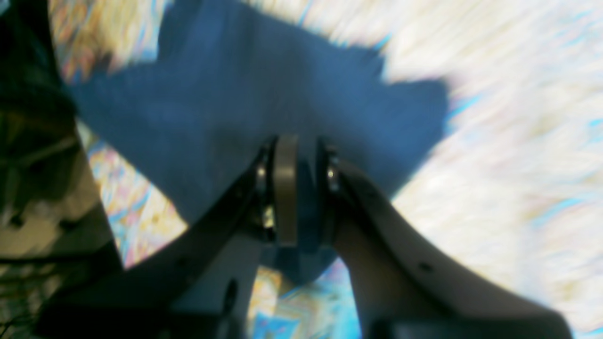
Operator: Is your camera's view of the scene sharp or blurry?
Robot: Blurry, out of focus
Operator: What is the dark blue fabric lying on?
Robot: It is lying on a pale surface with coloured patches.
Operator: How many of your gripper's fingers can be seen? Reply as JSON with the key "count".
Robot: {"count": 2}
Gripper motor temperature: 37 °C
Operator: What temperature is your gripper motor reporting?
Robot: My gripper motor is reporting 37 °C.
Operator: camera distance: point [538, 225] less than the t-shirt at pixel [245, 103]? Reply YES or NO.
Robot: YES
